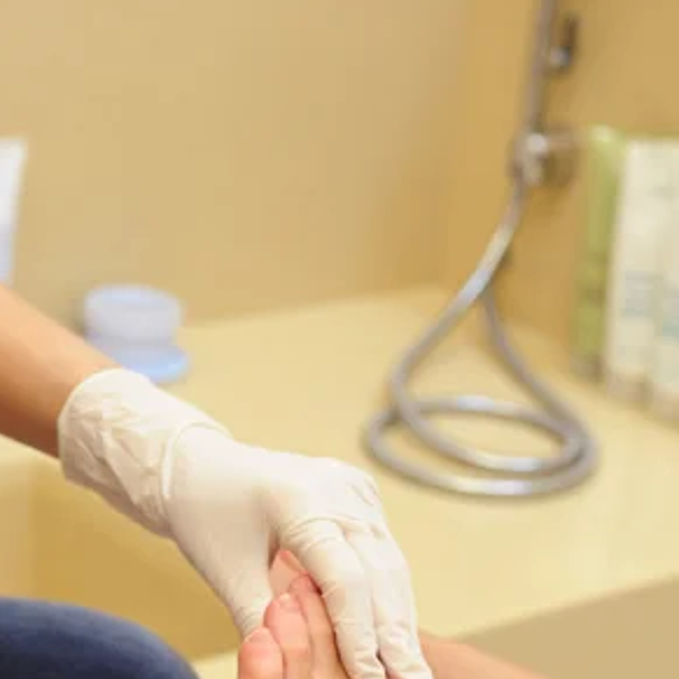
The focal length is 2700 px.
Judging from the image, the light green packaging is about 0.19 m long.
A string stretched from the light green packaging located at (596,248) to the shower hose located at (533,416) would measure 0.14 m.
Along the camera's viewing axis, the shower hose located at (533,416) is 2.00 m out.
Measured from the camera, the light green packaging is 2.01 m away.
